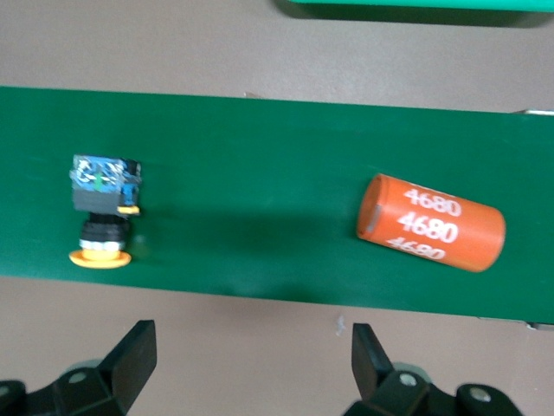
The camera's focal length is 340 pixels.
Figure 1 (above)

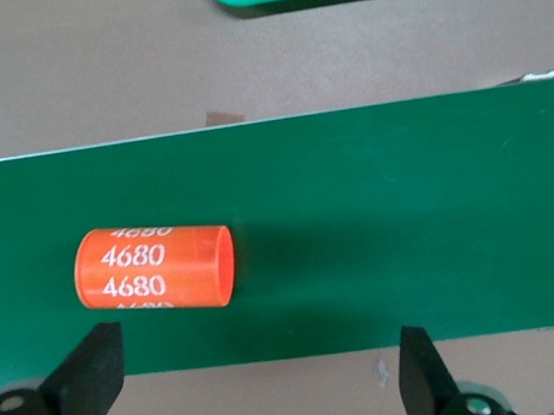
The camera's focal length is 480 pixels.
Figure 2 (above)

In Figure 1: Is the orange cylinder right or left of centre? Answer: right
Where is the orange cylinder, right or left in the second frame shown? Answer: left
